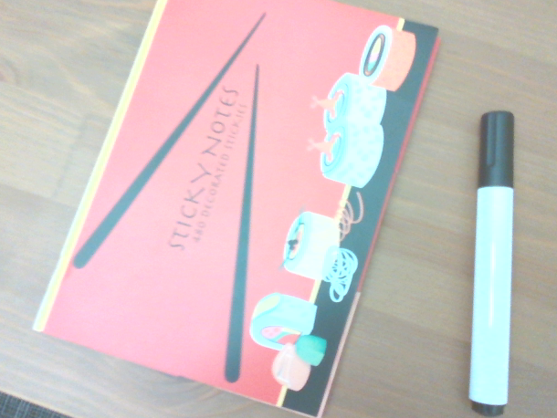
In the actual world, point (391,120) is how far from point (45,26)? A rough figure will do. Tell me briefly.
They're about 169 mm apart.
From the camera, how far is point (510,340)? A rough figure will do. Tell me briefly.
Point (510,340) sits about 247 mm away.
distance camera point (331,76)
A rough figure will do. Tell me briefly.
I'd estimate 251 mm.
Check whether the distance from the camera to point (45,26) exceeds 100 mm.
Yes.
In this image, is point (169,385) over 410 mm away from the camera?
No.
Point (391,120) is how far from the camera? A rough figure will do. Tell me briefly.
Close to 247 mm.
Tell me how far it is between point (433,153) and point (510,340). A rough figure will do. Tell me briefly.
approx 90 mm
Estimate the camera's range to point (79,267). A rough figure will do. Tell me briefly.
It's about 245 mm away.
